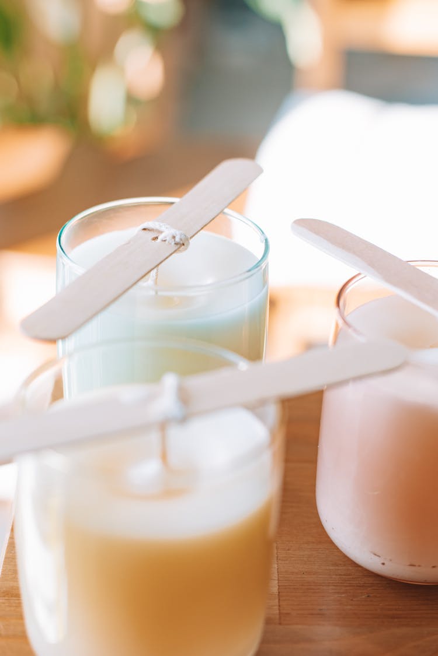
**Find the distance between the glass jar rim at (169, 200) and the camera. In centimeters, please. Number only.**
52.4

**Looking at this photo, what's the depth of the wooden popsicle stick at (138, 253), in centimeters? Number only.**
45.5

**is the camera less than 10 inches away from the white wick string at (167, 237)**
no

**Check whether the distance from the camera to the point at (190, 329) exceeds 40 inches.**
no

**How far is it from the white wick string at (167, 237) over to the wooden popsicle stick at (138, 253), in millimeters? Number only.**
14

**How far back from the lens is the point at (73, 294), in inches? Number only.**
17.0

